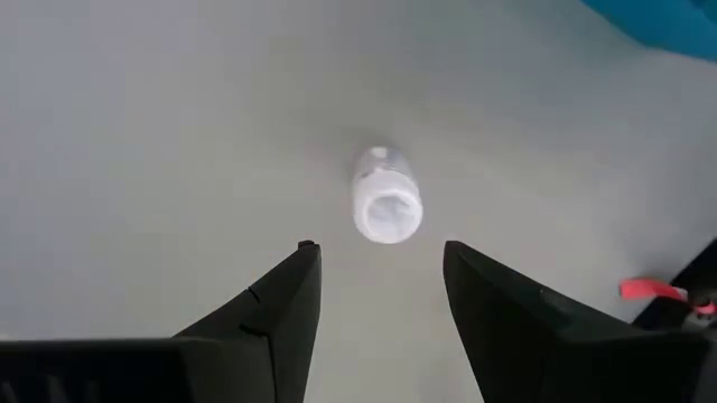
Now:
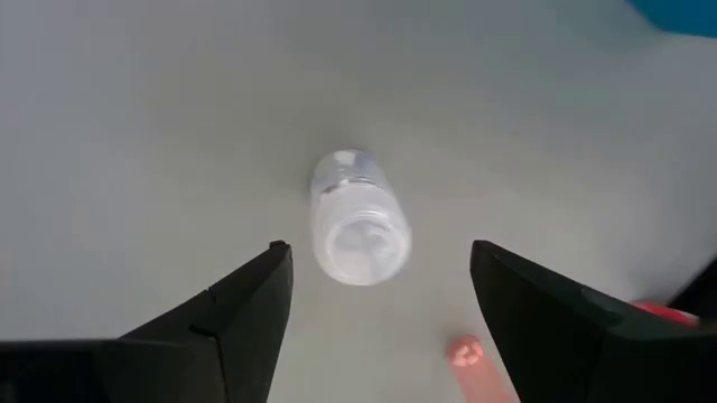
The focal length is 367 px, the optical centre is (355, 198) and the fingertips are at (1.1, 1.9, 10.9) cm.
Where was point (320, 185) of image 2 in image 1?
[359, 171]
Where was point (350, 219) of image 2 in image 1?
[380, 195]
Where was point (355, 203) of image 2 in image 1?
[385, 184]
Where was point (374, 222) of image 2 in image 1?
[399, 197]
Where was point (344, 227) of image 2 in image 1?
[376, 200]
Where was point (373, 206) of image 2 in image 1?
[398, 187]
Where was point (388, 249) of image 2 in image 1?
[409, 216]
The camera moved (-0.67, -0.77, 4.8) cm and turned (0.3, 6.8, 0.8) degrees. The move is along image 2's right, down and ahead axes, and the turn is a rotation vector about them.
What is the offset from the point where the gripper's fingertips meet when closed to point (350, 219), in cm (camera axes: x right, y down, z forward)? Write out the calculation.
Match in image 1: (380, 195)
Lens distortion: small
Without the rotation = (380, 195) rotated by (-0.3, -6.8, -0.8) degrees = (336, 197)
Parallax in y = 197 − 219 = -22 px
Pixels from centre = 197 − 198 = -1 px
Depth = (focal length × move down − pixels from centre × move ahead) ÷ parallax = (367 × (-0.77) − (-1) × 4.8) ÷ (-22) = (-282.59 − (-4.8)) ÷ (-22) = -277.79 ÷ (-22) = 12.6 cm
Right of the camera = (x − centre x) × depth ÷ focal length = (350 − 355) × 12.6 ÷ 367 = -0.2 cm
Down from the camera = (y − centre y) × depth ÷ focal length = (219 − 198) × 12.6 ÷ 367 = 0.7 cm
Offset = (right, down, depth) − fingertips = (-0.2, 0.7, 12.6) − (1.1, 1.9, 10.9) = (-1.3, -1.2, 1.7) cm
Would the fingertips close on that exact spot? no
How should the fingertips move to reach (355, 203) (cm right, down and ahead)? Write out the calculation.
Match in image 1: (385, 184)
Lens distortion: small
Without the rotation = (385, 184) rotated by (-0.3, -6.8, -0.8) degrees = (341, 186)
Parallax in y = 186 − 203 = -17 px
Pixels from centre = 186 − 198 = -12 px
Depth = (focal length × move down − pixels from centre × move ahead) ÷ parallax = (367 × (-0.77) − (-12) × 4.8) ÷ (-17) = (-282.59 − (-57.6)) ÷ (-17) = -224.99 ÷ (-17) = 13.2 cm
Right of the camera = (x − centre x) × depth ÷ focal length = (355 − 355) × 13.2 ÷ 367 = 0.0 cm
Down from the camera = (y − centre y) × depth ÷ focal length = (203 − 198) × 13.2 ÷ 367 = 0.2 cm
Offset = (right, down, depth) − fingertips = (0.0, 0.2, 13.2) − (1.1, 1.9, 10.9) = (-1.1, -1.7, 2.3) cm
Would the fingertips close on that exact spot? no
